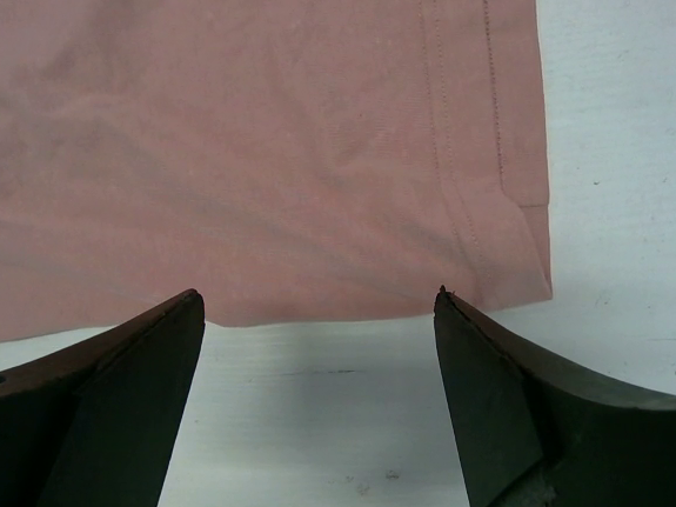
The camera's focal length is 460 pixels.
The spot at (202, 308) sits 151 mm from the camera.
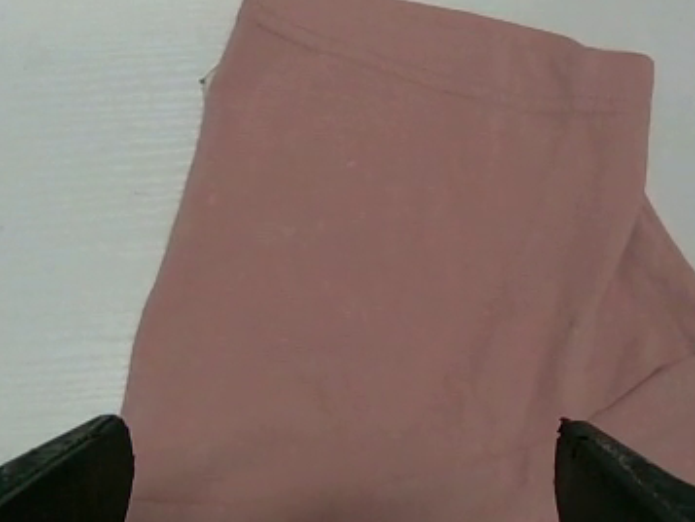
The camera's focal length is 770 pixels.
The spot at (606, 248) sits 273 mm from the camera.
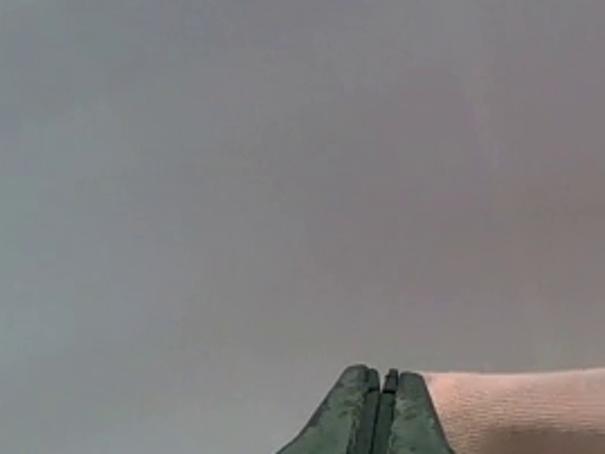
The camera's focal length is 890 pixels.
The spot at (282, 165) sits 494 mm from the camera.
